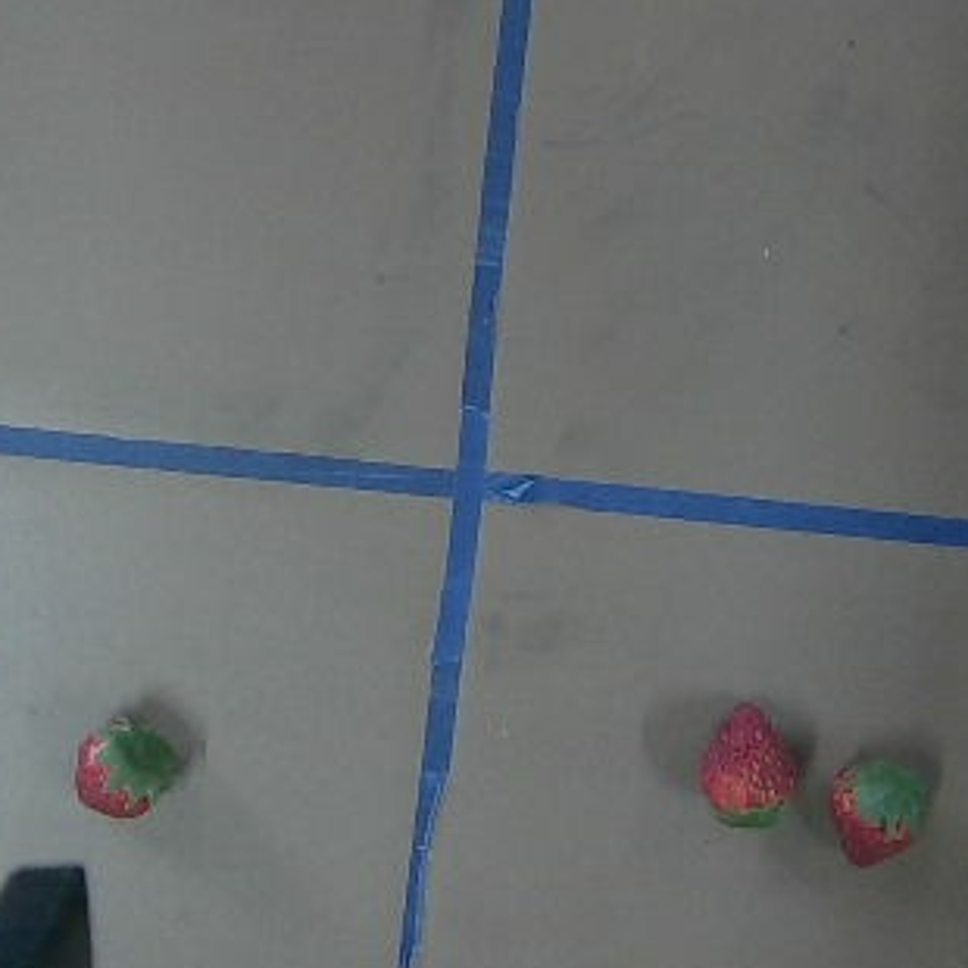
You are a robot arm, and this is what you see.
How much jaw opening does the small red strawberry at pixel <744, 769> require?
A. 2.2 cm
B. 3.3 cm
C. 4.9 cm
B
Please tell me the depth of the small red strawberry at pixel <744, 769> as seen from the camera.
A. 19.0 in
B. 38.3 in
A
